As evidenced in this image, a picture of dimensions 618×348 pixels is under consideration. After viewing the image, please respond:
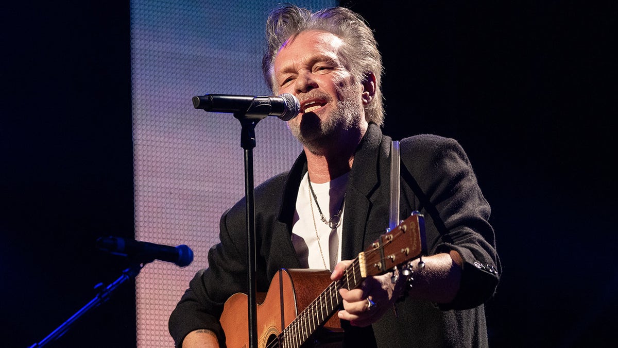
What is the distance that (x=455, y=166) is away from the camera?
4.84m

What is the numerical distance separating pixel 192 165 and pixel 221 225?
1.32m

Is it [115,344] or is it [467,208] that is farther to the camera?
[115,344]

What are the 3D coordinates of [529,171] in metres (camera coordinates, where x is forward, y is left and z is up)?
(8.22, -1.49, 0.01)

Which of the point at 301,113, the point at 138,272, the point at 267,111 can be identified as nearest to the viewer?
the point at 267,111

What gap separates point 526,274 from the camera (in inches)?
324

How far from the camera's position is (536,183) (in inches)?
323

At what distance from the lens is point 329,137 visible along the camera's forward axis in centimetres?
569

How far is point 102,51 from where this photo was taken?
826cm

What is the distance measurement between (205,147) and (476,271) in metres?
4.32

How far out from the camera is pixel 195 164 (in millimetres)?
7992

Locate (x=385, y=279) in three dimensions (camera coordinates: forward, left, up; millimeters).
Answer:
(3531, -224, -307)

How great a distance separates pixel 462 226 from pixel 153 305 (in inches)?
146

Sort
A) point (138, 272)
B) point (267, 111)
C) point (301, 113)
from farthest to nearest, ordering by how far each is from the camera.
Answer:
point (138, 272)
point (301, 113)
point (267, 111)

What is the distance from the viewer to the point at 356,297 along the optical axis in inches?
137

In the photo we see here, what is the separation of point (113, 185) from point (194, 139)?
65 cm

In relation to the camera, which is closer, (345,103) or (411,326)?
(411,326)

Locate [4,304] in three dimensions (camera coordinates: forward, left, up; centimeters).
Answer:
(788, 197, -85)

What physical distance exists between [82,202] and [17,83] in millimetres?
893

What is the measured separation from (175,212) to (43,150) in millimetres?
1014

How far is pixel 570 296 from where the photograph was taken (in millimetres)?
8047

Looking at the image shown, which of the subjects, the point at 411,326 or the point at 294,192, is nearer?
the point at 411,326

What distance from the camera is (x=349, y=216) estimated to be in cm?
516
